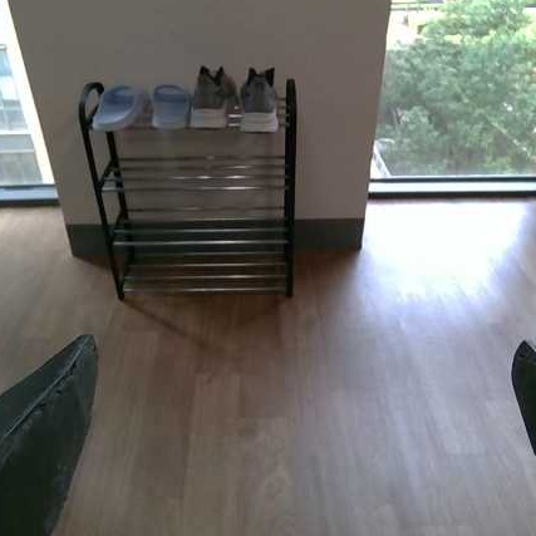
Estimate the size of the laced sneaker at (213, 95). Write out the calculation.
Real size ≈ 13.1 cm
Endpoints: (213, 73), (213, 127)
Size in the image = 127 - 73 = 54 px
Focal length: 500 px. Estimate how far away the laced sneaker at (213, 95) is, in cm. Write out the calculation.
Distance from the camera = focal length × real size / size in the image = 500 × 13.1 / 54 = 121.3 cm
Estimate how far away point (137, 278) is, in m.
1.400
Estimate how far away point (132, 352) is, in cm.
116.3
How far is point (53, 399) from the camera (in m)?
0.080
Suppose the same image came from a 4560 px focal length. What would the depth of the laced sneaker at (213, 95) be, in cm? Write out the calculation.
Distance from the camera = focal length × real size / size in the image = 4560 × 13.1 / 54 = 1106.2 cm
